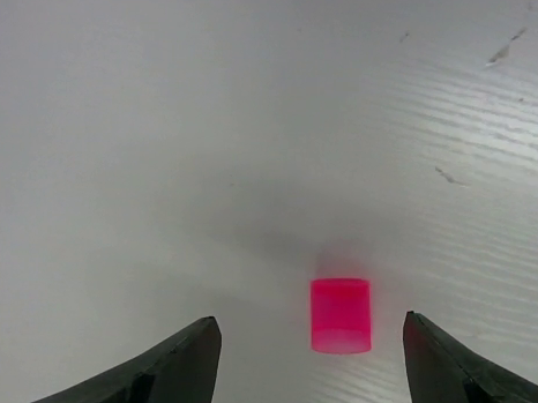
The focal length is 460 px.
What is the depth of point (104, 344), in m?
0.232
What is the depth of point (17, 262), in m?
0.233
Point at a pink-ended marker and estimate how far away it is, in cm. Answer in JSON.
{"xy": [341, 299], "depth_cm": 19.1}
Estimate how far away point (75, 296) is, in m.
0.230
